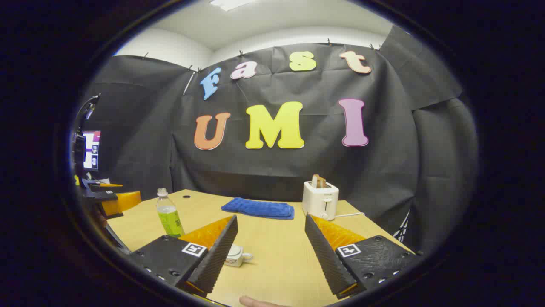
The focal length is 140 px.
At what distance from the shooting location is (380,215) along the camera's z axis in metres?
0.599

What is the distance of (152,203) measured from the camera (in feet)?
1.942

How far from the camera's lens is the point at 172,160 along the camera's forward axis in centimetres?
103.9

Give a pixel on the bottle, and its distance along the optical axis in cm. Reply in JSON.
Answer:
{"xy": [169, 217], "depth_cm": 26.8}

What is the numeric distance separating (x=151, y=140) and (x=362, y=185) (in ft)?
5.052

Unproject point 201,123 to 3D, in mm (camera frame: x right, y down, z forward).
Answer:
(-534, -386, 967)

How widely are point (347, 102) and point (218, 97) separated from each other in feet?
3.003

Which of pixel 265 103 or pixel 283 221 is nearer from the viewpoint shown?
pixel 283 221

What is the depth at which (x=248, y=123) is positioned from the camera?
0.843 meters

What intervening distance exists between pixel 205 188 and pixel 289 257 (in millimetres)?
851

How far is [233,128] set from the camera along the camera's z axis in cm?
87.8

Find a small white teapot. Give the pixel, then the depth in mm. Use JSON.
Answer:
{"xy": [236, 255], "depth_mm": 249}

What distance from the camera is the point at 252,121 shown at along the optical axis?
2.721 feet

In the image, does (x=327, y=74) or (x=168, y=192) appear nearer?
(x=327, y=74)

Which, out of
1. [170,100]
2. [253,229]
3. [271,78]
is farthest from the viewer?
[170,100]

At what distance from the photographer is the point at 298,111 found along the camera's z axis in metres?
0.730

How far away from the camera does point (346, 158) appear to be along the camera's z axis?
659 mm

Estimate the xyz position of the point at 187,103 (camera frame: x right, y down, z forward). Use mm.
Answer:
(-752, -660, 1020)

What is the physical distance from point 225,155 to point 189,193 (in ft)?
1.425
